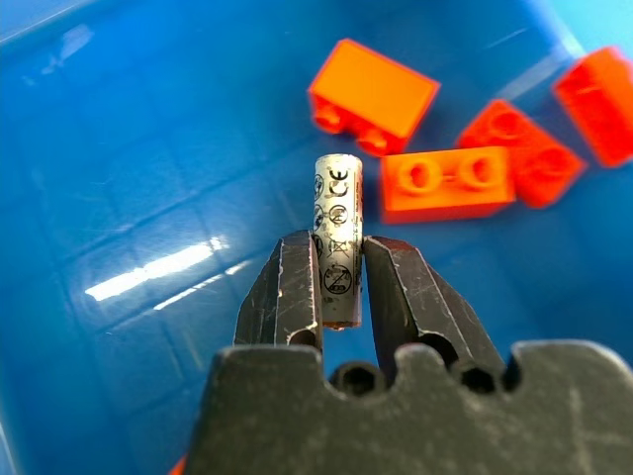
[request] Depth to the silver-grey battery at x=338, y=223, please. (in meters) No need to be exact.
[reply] approximately 0.11 m
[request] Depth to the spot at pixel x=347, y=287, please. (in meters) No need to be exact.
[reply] approximately 0.11 m
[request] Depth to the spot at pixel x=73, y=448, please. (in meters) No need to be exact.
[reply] approximately 0.12 m
